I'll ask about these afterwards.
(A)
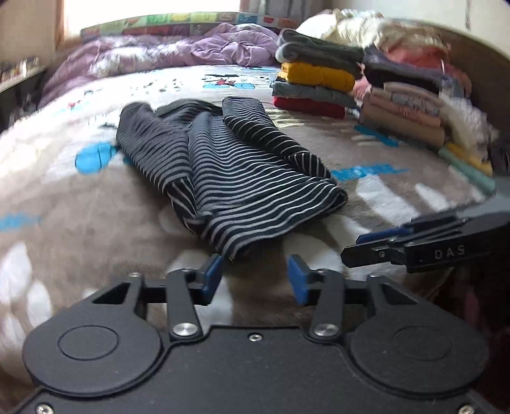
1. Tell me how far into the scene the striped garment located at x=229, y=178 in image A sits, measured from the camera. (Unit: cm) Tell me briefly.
It's about 29.0cm away.
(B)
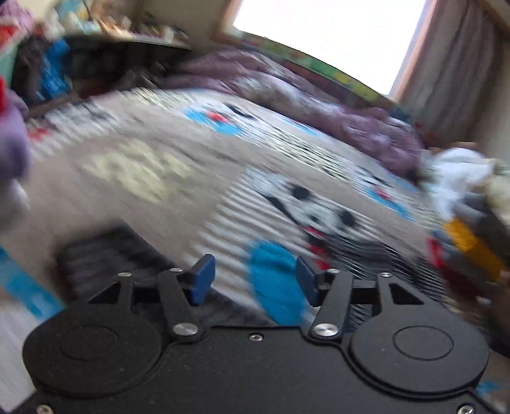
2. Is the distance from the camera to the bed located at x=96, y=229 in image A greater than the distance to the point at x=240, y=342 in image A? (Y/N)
Y
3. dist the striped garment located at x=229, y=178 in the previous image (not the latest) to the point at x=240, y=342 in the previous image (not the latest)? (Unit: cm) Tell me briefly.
About 24.7cm.
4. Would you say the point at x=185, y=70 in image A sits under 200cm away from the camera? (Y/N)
Y
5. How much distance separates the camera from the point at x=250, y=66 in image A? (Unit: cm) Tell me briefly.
The depth is 132.2cm.
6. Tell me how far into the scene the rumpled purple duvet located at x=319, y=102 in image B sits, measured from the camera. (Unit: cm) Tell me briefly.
That's 134.1cm.
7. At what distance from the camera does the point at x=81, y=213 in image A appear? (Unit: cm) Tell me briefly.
The depth is 23.4cm.
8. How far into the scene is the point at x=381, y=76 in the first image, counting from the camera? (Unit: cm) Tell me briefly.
Close to 50.1cm.
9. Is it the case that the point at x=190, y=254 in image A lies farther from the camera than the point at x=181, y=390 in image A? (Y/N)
Y
